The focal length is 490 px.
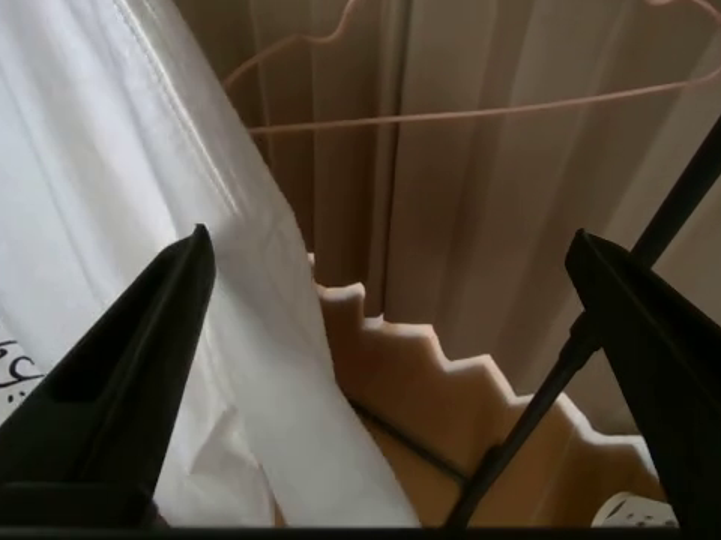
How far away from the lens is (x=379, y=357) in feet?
4.563

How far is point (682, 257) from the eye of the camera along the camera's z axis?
788 millimetres

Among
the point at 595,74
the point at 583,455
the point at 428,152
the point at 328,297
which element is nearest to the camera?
the point at 595,74

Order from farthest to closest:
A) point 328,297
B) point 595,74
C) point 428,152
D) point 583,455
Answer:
1. point 328,297
2. point 583,455
3. point 428,152
4. point 595,74

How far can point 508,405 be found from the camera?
130.4 cm

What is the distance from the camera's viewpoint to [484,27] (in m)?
0.742

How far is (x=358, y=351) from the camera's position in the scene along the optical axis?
140.4 cm

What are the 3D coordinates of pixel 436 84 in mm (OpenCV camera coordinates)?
(136, -329, 857)

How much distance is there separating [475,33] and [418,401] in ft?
3.002

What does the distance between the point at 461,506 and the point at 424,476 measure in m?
0.141

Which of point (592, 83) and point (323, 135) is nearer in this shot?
point (592, 83)

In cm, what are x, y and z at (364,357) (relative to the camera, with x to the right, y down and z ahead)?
(1.2, 25.4, 139.0)

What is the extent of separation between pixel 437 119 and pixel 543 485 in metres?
0.908

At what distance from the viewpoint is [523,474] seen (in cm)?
118.9

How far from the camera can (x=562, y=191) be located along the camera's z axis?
848mm

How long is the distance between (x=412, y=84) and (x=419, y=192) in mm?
248

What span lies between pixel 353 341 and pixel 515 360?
1.502ft

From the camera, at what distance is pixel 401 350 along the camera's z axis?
4.617 feet

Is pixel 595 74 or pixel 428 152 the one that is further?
pixel 428 152

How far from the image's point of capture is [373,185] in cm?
113.1

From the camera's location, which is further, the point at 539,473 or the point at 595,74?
the point at 539,473

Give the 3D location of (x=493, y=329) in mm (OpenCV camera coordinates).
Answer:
(347, 155, 1256)

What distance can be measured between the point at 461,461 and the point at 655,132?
871mm
